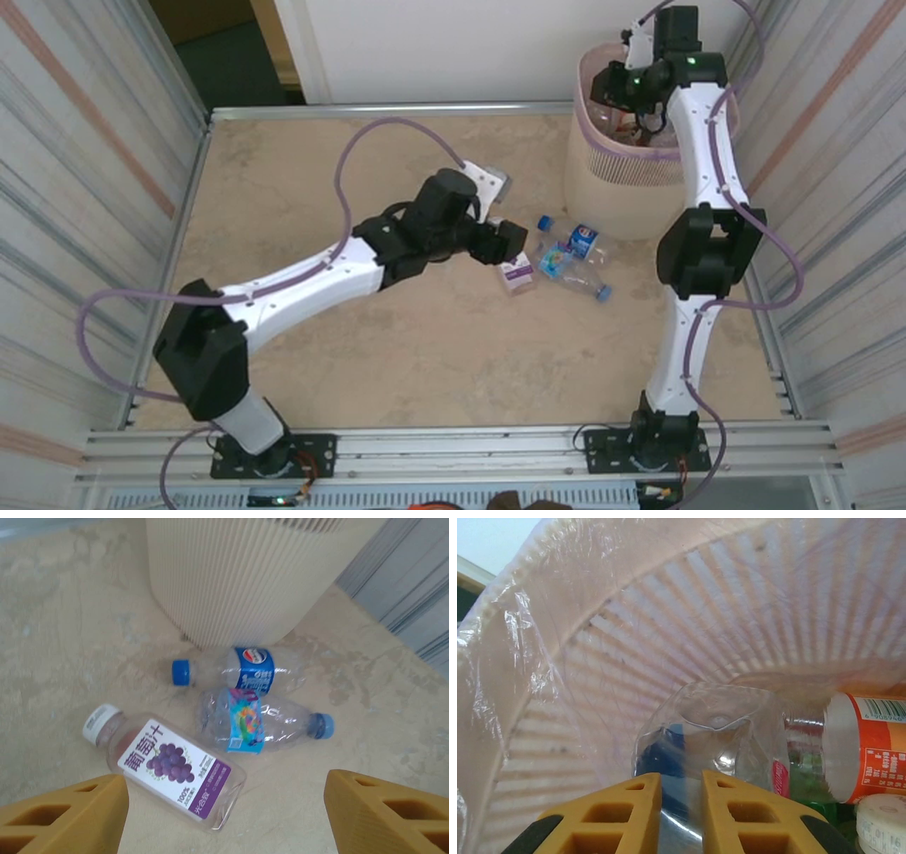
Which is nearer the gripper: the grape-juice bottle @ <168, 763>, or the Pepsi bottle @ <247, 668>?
The grape-juice bottle is the nearer one.

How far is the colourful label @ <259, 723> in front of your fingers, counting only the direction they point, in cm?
Approx. 16.8 centimetres.

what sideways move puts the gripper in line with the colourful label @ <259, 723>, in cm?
Just about 3.7 centimetres right.

